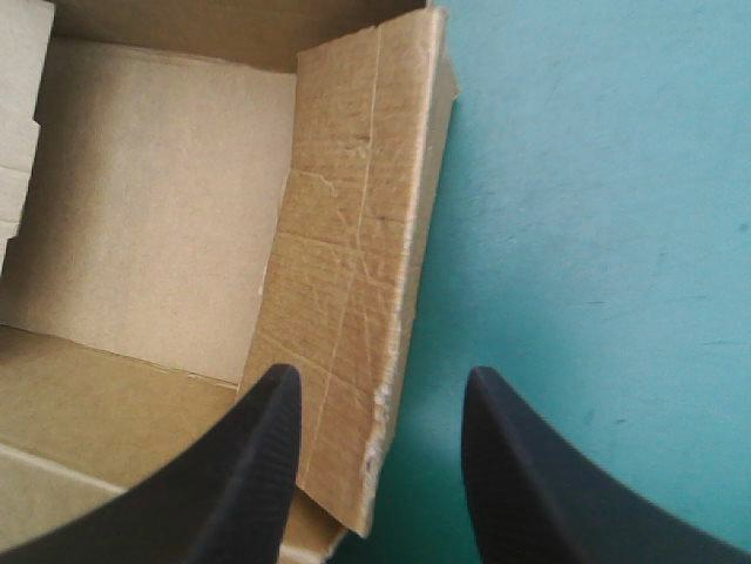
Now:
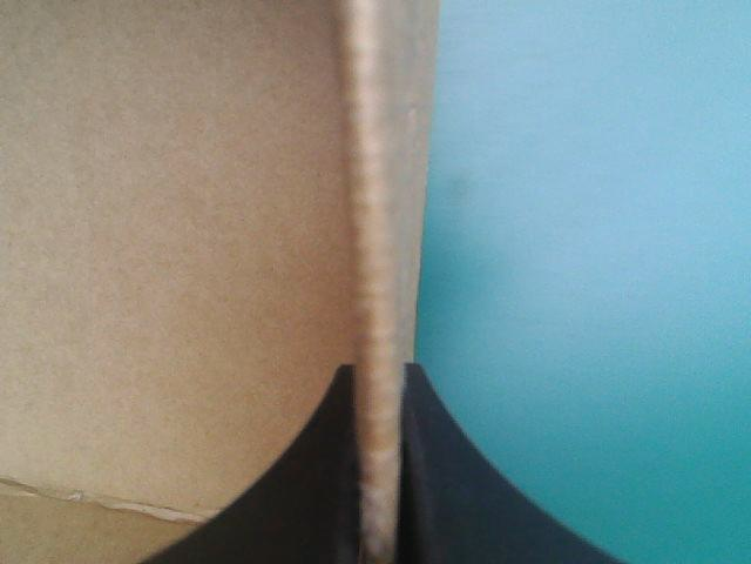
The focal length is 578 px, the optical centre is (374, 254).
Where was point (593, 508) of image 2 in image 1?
out of view
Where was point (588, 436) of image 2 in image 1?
out of view
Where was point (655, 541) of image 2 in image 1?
out of view
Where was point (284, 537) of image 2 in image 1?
on the gripper
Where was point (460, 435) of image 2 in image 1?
on the gripper
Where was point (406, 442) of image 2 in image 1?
on the gripper
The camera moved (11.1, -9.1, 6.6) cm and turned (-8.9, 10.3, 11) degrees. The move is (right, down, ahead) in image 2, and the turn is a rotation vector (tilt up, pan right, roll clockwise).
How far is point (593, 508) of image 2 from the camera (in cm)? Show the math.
Match in image 1: out of view, so can't triangulate
Depth: about 23.0 cm
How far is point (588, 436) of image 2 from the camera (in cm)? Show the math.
Match in image 1: out of view, so can't triangulate
Depth: about 22.4 cm
